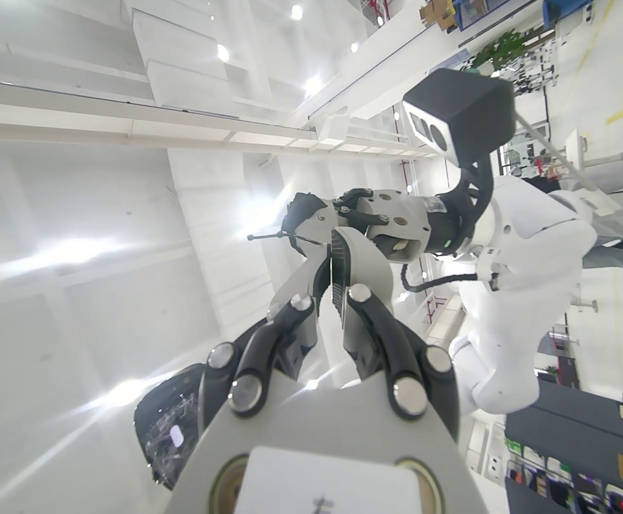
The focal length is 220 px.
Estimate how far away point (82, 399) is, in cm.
354.9
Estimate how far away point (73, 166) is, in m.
3.496
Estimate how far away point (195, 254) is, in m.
5.017
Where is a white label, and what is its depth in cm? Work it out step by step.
Location: (282, 481)
Opposite edges: (243, 480), (417, 480)
Size in the image = 417 − 243 = 174 px
Physical size ≈ 3.8 cm
Depth = focal length × physical size / size in the image = 220 × 3.8 / 174 = 4.8 cm
